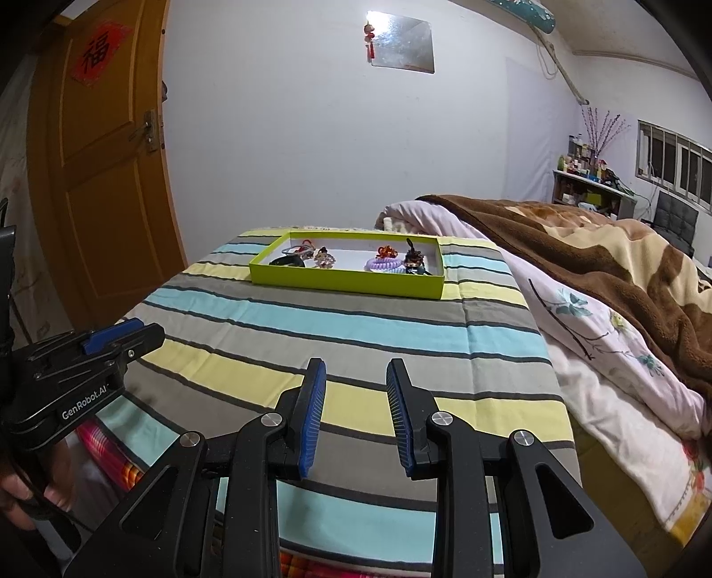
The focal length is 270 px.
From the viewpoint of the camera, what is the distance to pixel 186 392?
0.218 meters

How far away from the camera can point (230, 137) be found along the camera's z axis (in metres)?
1.091

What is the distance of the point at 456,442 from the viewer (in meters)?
0.065

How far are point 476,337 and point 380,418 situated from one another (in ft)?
0.476

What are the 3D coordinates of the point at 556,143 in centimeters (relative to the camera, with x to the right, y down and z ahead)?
(172.3, -132.4, 157.8)

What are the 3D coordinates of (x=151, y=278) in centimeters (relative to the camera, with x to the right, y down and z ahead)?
(-94.1, -9.5, 101.7)

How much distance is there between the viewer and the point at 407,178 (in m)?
1.461

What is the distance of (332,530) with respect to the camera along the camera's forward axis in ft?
0.406

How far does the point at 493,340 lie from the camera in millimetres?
270

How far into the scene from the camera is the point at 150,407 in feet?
0.637

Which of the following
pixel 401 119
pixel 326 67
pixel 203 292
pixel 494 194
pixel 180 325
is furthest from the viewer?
pixel 494 194

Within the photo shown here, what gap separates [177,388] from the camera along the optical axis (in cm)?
22.1

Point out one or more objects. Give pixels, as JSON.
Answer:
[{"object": "brown cover", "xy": [600, 253]}]

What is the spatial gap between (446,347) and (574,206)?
2.363 m

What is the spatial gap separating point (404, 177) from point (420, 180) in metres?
0.112

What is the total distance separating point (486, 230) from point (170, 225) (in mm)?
1157

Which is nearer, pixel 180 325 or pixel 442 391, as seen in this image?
pixel 442 391

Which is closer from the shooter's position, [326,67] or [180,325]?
[180,325]
